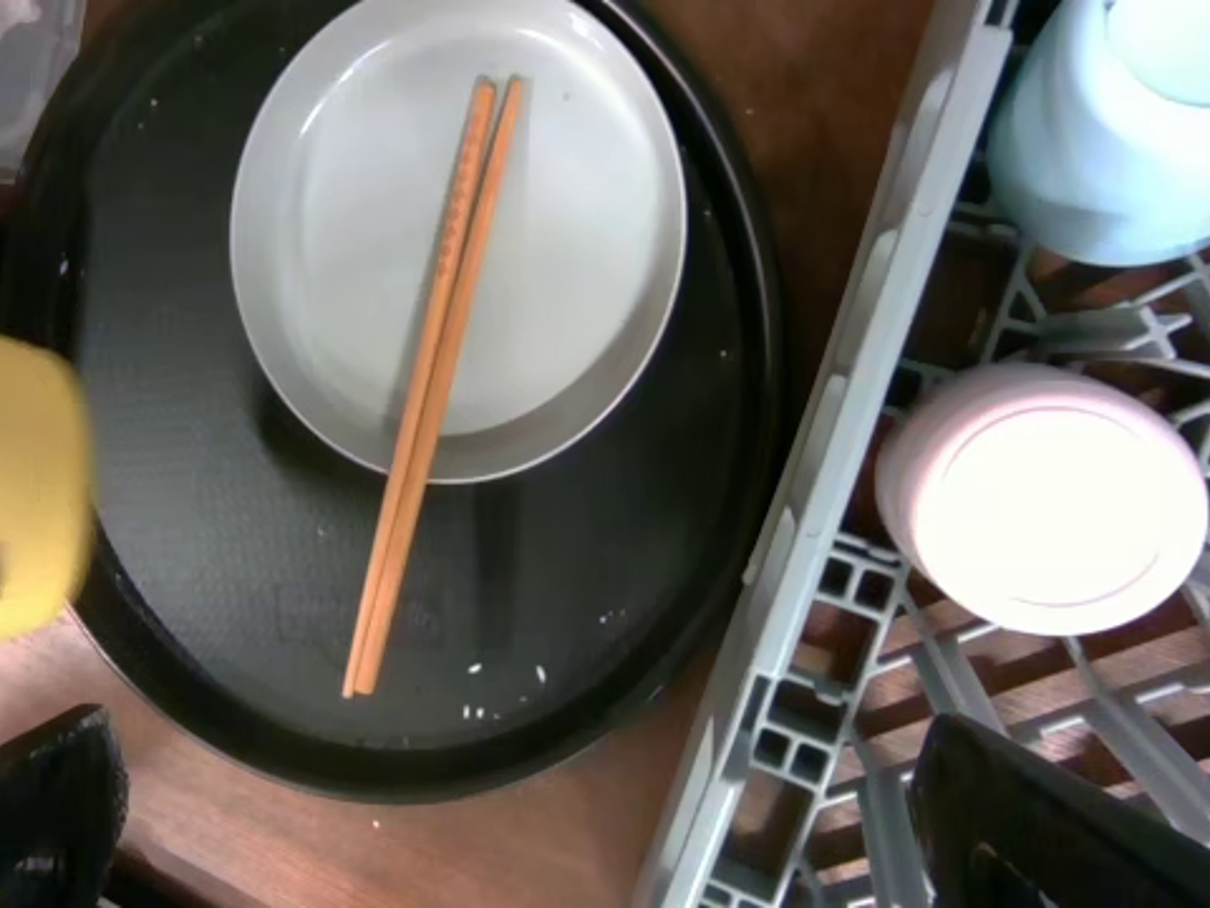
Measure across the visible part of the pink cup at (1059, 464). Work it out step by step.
Physical span: about 5.7 cm
Endpoints: (984, 616), (1101, 381)
Span in pixels = sqrt((1101 - 984)^2 + (616 - 381)^2) = 263 px
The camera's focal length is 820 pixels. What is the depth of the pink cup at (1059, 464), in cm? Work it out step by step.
Distance from the camera = focal length * physical span / span in pixels = 820 * 5.7 / 263 = 17.8 cm
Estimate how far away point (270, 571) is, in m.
0.375
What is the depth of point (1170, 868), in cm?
6.0
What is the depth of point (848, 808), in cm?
29.6
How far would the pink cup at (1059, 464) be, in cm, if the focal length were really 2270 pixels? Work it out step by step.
Distance from the camera = focal length * physical span / span in pixels = 2270 * 5.7 / 263 = 49.2 cm
